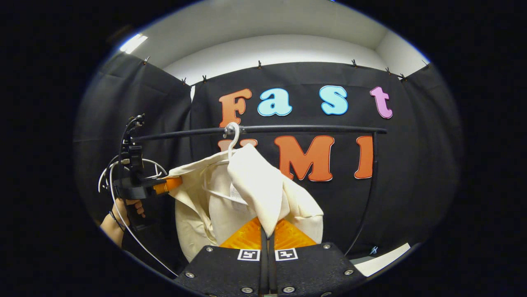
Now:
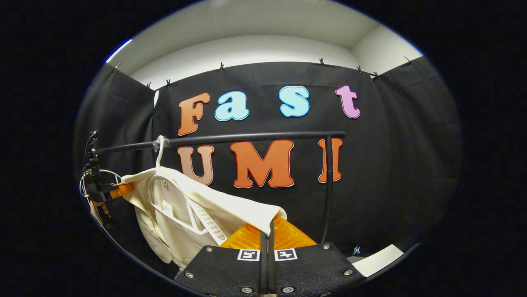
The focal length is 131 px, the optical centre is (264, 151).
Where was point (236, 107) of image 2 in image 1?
[278, 104]
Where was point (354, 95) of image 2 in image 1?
[386, 96]
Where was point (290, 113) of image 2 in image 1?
[331, 111]
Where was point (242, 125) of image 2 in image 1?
[287, 120]
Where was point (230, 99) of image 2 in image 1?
[272, 95]
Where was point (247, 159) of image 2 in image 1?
[290, 153]
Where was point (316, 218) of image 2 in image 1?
[348, 214]
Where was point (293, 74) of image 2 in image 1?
[330, 74]
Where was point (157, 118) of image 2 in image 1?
[195, 112]
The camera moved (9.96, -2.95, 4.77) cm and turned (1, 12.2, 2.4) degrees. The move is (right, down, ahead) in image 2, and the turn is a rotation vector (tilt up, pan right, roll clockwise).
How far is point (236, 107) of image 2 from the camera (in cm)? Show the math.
In image 1: (278, 104)
Lens distortion: too large to triangulate
Depth by eye ≈ 88.6 cm
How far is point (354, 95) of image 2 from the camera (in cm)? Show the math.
In image 1: (386, 96)
Lens distortion: too large to triangulate
Depth by eye ≈ 76.7 cm
